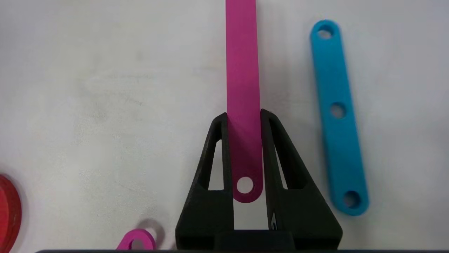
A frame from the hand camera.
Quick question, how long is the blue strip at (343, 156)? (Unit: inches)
about 4.5 inches
